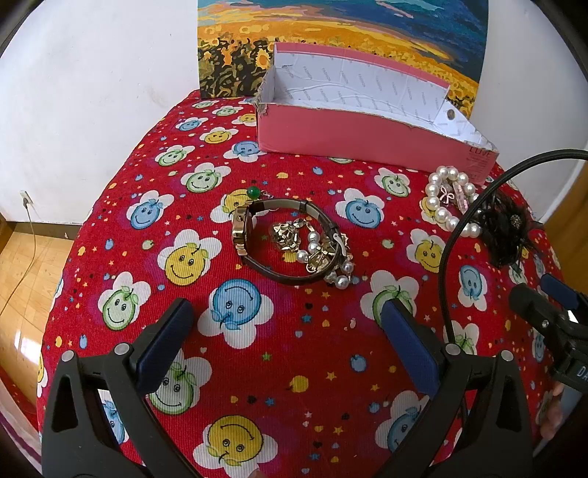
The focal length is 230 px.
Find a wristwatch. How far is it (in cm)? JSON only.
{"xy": [243, 214], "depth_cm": 13.0}
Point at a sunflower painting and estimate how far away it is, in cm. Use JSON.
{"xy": [233, 45], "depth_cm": 24.7}
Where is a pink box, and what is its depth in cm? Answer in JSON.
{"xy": [333, 102], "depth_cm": 29.9}
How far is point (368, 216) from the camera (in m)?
0.159
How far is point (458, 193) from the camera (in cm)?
16.6
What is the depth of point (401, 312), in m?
0.092
